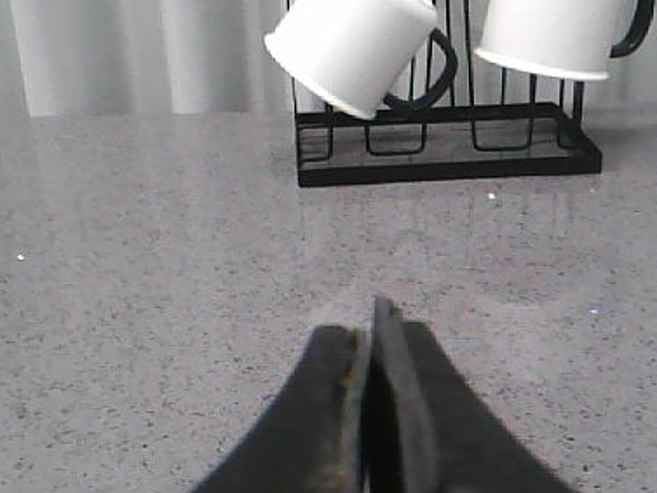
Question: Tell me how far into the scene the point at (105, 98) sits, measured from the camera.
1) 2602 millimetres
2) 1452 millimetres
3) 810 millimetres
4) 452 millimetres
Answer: 3

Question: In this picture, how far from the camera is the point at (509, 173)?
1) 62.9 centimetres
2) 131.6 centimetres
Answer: 1

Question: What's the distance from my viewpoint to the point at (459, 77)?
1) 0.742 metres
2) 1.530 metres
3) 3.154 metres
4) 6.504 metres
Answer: 1

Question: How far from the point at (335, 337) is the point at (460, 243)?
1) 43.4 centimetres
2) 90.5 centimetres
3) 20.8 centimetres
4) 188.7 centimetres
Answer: 1

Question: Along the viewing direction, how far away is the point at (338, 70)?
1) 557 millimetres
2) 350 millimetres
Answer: 1

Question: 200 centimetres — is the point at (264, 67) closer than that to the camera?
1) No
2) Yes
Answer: 2

